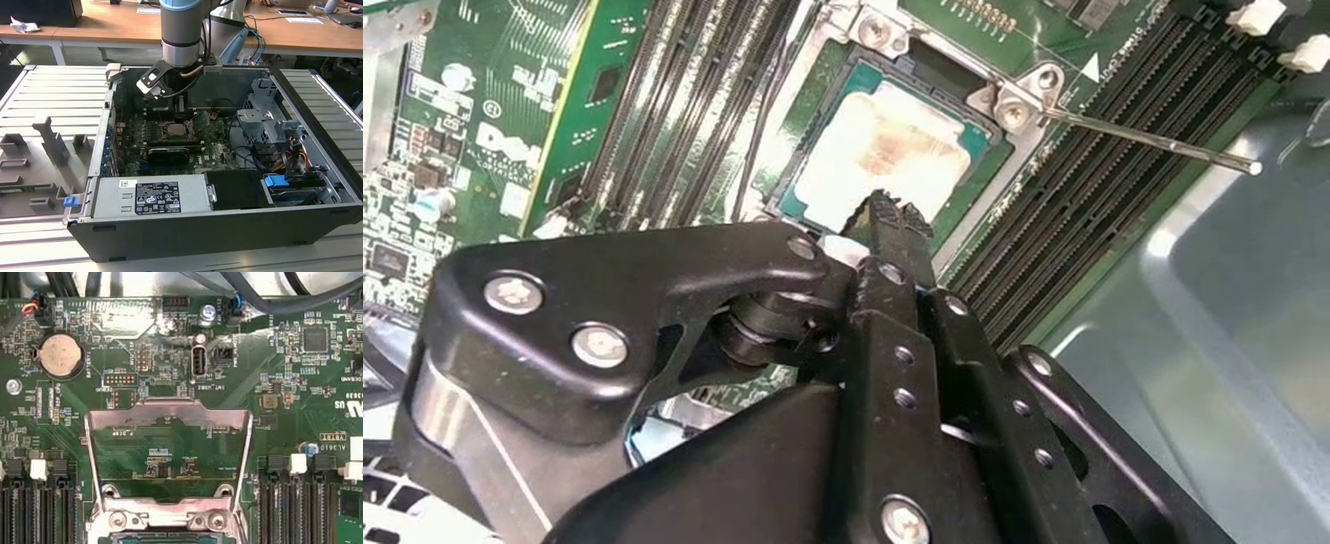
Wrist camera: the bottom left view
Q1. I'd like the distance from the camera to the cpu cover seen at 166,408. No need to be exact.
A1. 200 mm

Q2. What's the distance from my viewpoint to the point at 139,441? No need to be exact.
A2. 199 mm

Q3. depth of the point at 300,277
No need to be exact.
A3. 226 mm

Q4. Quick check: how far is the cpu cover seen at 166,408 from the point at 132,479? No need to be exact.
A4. 38 mm

